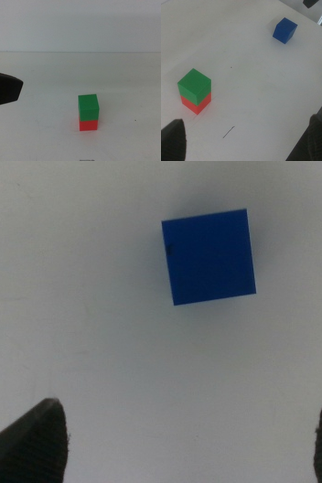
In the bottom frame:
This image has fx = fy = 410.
Work out how far left or right the blue cube located at (209,255) is from the claw.
Answer: right 1.6 centimetres
how far till the fingertips are even with the blue cube located at (209,255)
[A] 25.7 centimetres [B] 97.9 centimetres [C] 50.2 centimetres [D] 13.2 centimetres
Answer: D
Homework: given the wrist camera view, must the robot's hand move up or down to point directly at the blue cube located at (209,255)?
[A] down [B] up
Answer: B
